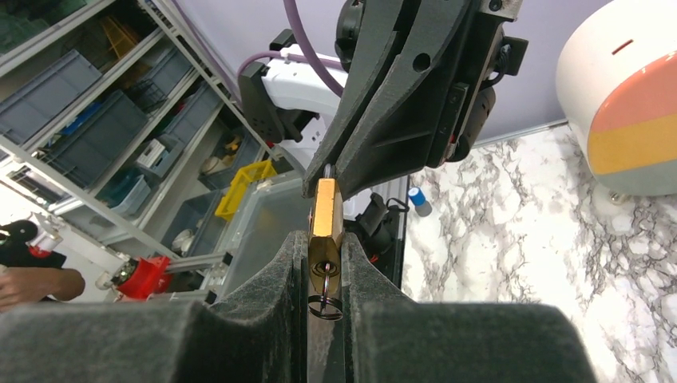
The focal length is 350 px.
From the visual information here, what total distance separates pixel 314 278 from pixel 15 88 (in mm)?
2253

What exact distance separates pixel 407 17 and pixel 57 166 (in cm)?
203.3

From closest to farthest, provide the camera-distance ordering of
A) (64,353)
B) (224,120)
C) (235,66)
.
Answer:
1. (64,353)
2. (235,66)
3. (224,120)

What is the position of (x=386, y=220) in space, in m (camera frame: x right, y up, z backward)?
(0.099, -0.059, -0.754)

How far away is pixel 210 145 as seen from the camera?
10.233 ft

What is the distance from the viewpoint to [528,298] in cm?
51.7

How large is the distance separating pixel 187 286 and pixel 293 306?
103.7 centimetres

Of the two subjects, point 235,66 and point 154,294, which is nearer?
point 235,66

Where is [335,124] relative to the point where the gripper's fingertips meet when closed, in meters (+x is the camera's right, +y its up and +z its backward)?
(0.003, 0.052, -0.015)

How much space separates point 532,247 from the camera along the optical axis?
22.18 inches

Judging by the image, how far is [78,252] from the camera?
0.986 meters

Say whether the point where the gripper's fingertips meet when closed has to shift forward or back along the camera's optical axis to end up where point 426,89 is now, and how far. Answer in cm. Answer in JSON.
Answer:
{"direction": "forward", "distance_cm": 3.3}

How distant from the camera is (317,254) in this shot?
0.122 metres

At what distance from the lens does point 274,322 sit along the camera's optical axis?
6.4 centimetres

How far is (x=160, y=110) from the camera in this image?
2244mm

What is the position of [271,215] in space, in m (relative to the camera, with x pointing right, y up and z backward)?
(-0.201, -0.065, -1.007)

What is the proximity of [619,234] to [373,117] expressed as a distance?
0.538m

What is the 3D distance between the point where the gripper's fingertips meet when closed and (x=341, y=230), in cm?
1.8

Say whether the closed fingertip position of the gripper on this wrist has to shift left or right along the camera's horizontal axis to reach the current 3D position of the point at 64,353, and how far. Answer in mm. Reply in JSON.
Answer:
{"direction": "left", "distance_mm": 21}

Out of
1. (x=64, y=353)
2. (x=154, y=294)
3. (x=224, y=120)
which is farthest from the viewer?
(x=224, y=120)

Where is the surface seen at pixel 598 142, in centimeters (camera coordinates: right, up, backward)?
(33.4, 6.6, -44.3)

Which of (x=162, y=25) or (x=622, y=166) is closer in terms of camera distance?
(x=622, y=166)

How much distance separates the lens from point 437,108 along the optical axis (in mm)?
187

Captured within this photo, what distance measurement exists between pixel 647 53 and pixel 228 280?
91.3 centimetres

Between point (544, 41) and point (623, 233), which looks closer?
point (623, 233)

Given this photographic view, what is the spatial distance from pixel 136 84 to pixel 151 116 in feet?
0.743

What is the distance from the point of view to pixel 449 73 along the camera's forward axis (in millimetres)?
176
